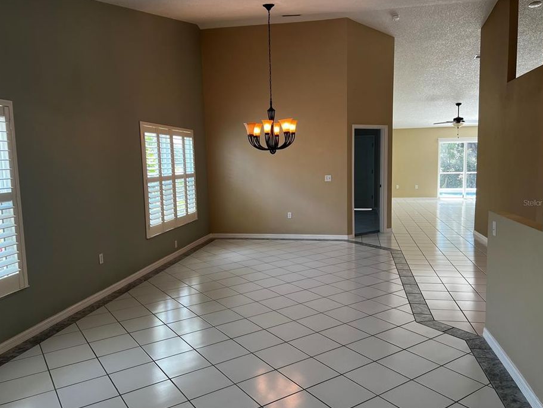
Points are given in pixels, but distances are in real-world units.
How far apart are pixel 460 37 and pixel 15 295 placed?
6.96m

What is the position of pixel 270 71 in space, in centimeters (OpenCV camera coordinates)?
(-2, -216, 649)

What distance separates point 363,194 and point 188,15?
6.41 metres

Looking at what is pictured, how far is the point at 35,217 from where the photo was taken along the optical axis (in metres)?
3.26

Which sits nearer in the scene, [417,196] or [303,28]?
[303,28]

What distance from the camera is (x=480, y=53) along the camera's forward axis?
6.47m

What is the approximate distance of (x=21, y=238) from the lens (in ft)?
10.1

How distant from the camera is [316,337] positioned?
3.08 metres

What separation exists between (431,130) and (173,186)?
12.3m

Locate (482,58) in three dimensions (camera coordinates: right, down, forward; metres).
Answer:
(3.42, -2.37, 6.43)

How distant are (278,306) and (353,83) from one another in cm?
412

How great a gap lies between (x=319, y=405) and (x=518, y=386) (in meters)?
1.17

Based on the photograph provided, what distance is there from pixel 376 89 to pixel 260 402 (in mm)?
5674

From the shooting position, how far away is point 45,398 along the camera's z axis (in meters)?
2.36

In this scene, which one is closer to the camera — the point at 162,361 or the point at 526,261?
the point at 526,261

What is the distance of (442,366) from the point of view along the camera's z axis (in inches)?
102

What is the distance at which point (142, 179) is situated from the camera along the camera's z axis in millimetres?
4871

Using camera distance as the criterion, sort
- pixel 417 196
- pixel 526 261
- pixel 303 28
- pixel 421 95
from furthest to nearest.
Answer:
pixel 417 196 → pixel 421 95 → pixel 303 28 → pixel 526 261

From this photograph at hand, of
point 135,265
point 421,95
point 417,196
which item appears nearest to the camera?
point 135,265

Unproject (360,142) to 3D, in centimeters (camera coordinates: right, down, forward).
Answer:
(220, -151, 979)

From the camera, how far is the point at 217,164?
271 inches

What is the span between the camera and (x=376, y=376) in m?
2.50

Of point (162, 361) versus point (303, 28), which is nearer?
point (162, 361)
